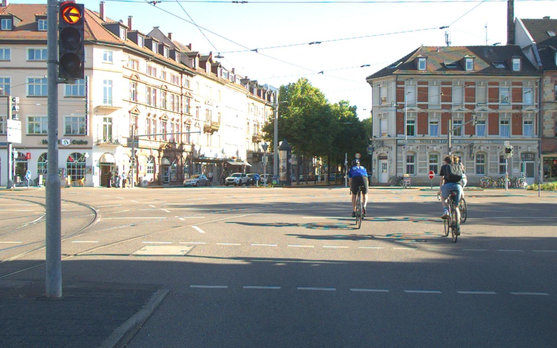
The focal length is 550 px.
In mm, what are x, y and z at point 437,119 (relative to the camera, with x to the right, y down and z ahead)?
(16766, -5505, 58006)

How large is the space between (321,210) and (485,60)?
47.9m

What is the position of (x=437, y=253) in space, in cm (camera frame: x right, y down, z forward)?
(296, 141, 1022)

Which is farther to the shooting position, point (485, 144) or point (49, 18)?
point (485, 144)

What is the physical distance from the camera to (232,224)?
14384 mm

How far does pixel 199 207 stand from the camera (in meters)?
20.2

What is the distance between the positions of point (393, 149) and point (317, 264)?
50471 mm

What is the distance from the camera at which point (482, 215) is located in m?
18.1

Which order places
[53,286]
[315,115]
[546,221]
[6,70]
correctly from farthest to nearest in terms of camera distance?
[315,115] → [6,70] → [546,221] → [53,286]

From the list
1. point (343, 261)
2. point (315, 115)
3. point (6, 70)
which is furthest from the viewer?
point (315, 115)

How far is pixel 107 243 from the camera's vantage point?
10451mm

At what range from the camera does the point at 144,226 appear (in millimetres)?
13730

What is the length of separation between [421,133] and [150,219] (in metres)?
46.2

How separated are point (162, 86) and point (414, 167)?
31740 millimetres

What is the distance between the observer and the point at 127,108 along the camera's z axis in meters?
60.2

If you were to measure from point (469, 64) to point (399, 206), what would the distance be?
42603mm

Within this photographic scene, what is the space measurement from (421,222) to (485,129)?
153 ft

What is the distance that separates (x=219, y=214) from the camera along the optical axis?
684 inches

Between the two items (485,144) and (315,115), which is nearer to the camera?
(485,144)

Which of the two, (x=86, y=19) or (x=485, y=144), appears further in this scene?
(x=485, y=144)

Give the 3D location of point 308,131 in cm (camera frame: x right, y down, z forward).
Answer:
(376, -509, 6941)

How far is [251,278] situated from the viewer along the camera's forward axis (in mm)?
7507

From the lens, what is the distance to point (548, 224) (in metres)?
15.4
